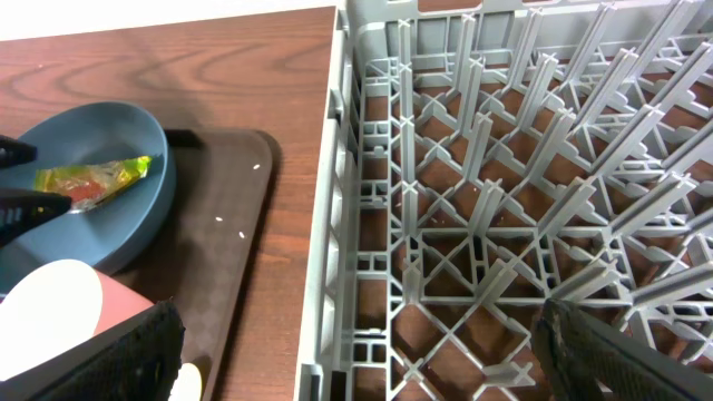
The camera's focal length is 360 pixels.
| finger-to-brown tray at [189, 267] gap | 275 millimetres |
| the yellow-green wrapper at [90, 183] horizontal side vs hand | left |
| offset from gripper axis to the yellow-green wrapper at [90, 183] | left by 263 millimetres; down by 63 millimetres |
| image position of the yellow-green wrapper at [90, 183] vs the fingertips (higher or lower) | higher |
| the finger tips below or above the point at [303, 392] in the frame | above |
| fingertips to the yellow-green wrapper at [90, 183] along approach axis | 258 millimetres |
